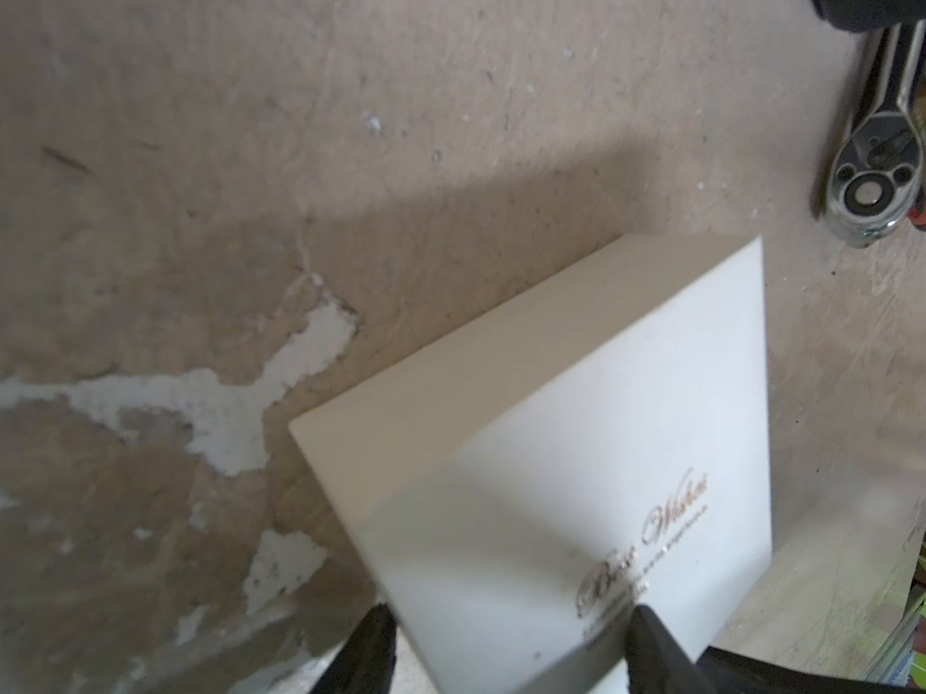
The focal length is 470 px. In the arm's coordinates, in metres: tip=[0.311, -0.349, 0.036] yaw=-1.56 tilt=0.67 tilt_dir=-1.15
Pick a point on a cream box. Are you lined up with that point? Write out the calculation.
Cream box: at (541, 470)
Where the gripper would land if it went straight down: (515, 635)
Gap right in the picture ~ -0.006 m (measured parallel to the ground, though from here the point appears right of the landing spot)
Gap up in the picture ~ 0.040 m
Picture right, in the arm's axes = (cos(yaw), sin(yaw)) = (cos(-1.56), sin(-1.56)) = (0.011, -1.000)
Picture up, in the arm's axes = (-sin(yaw), cos(yaw)) = (1.000, 0.011)
Move = gap right * picture right + gap up * picture up = -0.006 * (0.011, -1.000) + 0.040 * (1.000, 0.011) = (0.040, 0.006) m
New position = tip + move = (0.311, -0.349) + (0.040, 0.006) = (0.351, -0.343) m
Length of the move = sqrt(0.040**2 + 0.006**2) = 0.040 m
Lined up (within 0.02 m)? 0.040 >= 0.02, so no
